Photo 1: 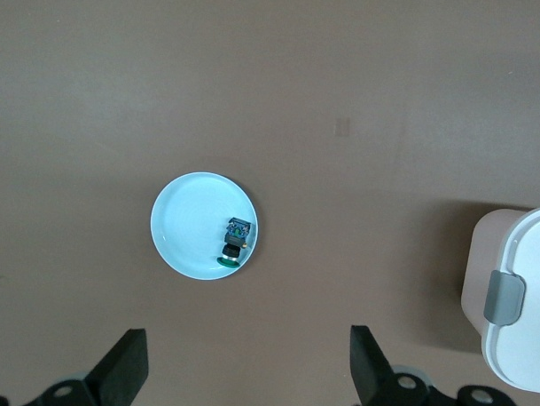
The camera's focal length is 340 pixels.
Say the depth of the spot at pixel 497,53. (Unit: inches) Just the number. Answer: 20.1
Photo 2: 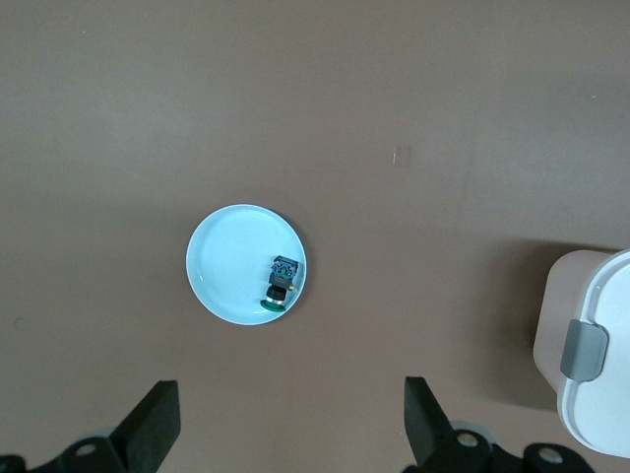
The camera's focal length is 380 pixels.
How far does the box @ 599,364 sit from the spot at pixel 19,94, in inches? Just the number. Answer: 34.3
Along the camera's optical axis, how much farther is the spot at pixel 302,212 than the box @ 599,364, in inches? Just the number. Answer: 6.0
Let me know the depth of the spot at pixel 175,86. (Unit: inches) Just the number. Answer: 22.1
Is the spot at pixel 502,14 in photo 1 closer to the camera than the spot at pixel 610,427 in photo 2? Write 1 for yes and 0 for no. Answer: 0
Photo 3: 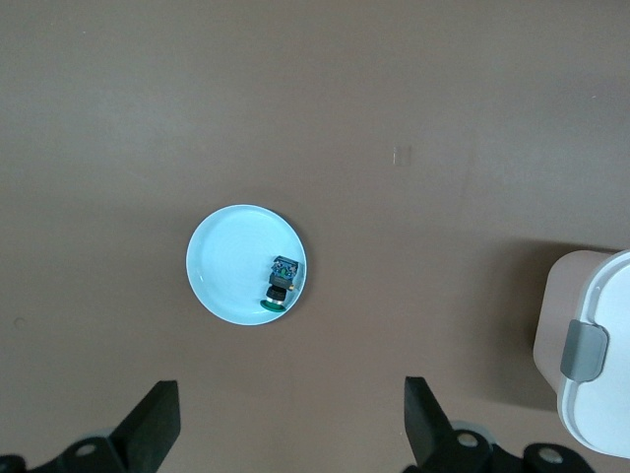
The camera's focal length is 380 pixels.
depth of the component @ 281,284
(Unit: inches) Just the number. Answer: 22.1
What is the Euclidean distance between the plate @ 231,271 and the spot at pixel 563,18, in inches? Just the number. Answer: 22.7
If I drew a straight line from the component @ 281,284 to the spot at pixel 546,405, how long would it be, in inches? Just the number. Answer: 17.5
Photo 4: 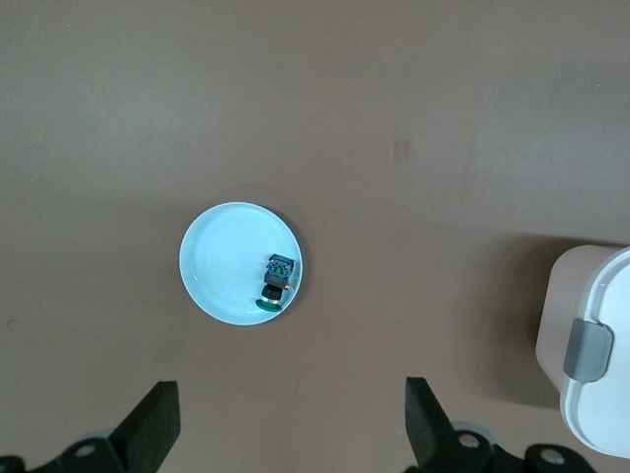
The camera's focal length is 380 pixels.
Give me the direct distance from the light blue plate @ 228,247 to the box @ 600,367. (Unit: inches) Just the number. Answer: 19.1
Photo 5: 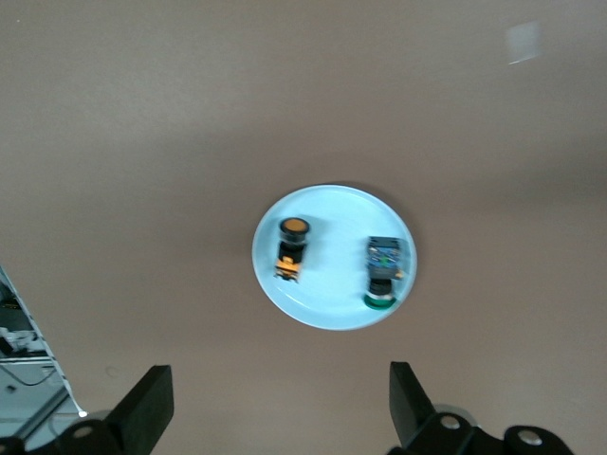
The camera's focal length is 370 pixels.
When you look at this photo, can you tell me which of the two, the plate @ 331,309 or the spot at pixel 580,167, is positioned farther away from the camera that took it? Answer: plate @ 331,309
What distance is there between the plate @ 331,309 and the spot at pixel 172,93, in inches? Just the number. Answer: 12.3
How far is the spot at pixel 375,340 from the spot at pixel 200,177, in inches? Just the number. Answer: 11.8
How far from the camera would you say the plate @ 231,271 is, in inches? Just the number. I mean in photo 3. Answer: 23.4
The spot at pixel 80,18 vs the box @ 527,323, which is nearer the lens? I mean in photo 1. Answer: box @ 527,323
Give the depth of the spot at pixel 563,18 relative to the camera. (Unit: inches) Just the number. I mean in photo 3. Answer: 19.6
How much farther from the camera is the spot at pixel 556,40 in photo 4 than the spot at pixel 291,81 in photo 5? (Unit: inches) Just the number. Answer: 4.6
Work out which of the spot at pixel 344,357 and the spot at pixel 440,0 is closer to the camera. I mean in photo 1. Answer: spot at pixel 440,0
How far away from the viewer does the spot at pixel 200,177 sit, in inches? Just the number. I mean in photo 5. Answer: 16.8
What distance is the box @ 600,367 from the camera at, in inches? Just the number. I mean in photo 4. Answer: 15.8
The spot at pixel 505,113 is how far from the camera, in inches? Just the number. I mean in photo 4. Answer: 19.9
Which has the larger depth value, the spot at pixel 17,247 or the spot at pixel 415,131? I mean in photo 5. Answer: spot at pixel 17,247
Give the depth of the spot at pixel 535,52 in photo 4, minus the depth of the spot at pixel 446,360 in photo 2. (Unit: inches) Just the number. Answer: -3.6
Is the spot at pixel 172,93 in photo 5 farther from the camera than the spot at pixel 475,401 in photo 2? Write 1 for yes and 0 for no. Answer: 0
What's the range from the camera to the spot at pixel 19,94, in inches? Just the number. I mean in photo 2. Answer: 23.1
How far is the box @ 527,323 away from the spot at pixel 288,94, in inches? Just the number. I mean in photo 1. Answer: 17.9
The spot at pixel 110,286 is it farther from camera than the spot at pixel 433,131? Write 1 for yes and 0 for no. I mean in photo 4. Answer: 1
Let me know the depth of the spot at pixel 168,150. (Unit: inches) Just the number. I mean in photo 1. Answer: 23.1
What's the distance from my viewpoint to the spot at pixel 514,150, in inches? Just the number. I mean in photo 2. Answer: 20.7
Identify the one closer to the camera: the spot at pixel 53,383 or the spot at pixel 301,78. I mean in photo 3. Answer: spot at pixel 301,78
